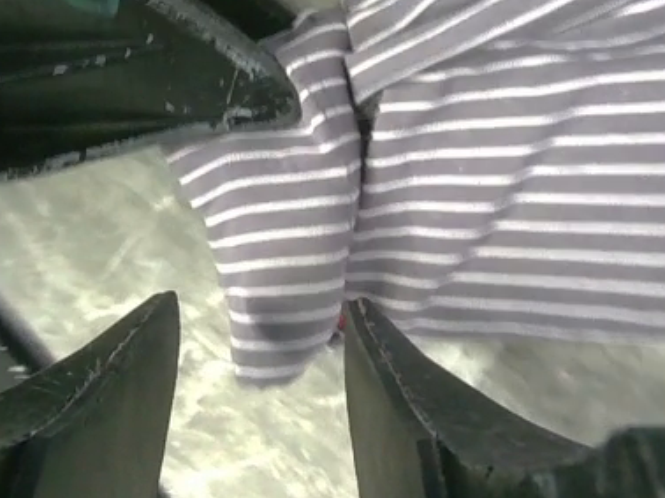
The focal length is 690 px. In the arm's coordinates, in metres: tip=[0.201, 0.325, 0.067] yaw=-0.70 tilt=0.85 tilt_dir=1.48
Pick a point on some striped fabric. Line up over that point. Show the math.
Striped fabric: pixel (595, 73)
Where the gripper would land: (301, 291)
Offset right in the picture ≈ 0.057 m
Offset up in the picture ≈ 0.050 m
Picture right, in the arm's axes = (cos(yaw), sin(yaw)) = (cos(-0.70), sin(-0.70)) = (0.765, -0.644)
Picture up, in the arm's axes = (-sin(yaw), cos(yaw)) = (0.644, 0.765)
Move = offset right × picture right + offset up × picture up = 0.057 × (0.765, -0.644) + 0.050 × (0.644, 0.765) = (0.076, 0.002) m
Goal = tip + move = (0.201, 0.325) + (0.076, 0.002) = (0.277, 0.327) m
Distance to move = √(0.076² + 0.002²) = 0.076 m
Lined up before moving (within 0.02 m)? 0.076 ≥ 0.02, so no
